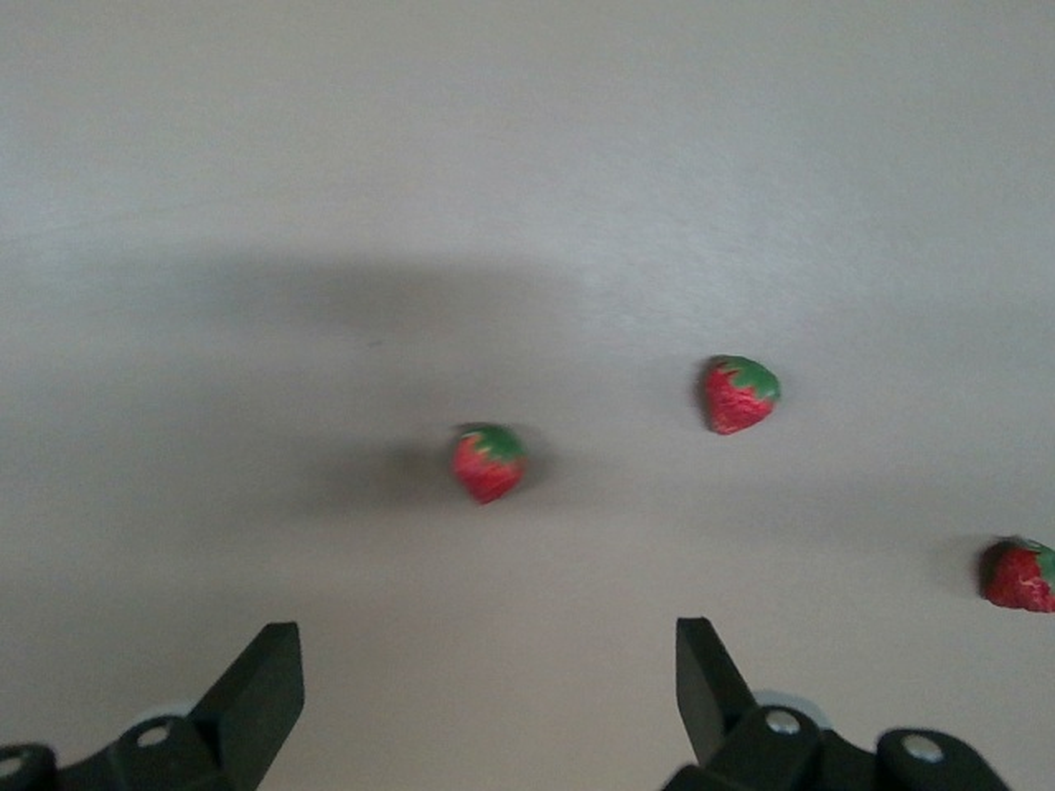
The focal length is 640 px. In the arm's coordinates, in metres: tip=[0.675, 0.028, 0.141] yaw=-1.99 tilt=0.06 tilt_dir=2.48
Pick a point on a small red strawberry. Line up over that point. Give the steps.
Small red strawberry: pixel (488, 454)
Spot straight below the gripper: (508, 485)
Error right in the image ≈ -0.008 m
Error up in the image ≈ 0.014 m
Image right, in the arm's axes = (cos(yaw), sin(yaw)) = (cos(-1.99), sin(-1.99)) = (-0.407, -0.913)
Image up, in the arm's axes = (-sin(yaw), cos(yaw)) = (0.913, -0.407)
Move = error right * image right + error up * image up = -0.008 * (-0.407, -0.913) + 0.014 * (0.913, -0.407) = (0.016, 0.002) m
Target = tip + move = (0.675, 0.028) + (0.016, 0.002) = (0.691, 0.030) m
Length of the move = sqrt(0.016^2 + 0.002^2) = 0.016 m
Lined up already (within 0.02 m)? 0.016 < 0.02, so yes
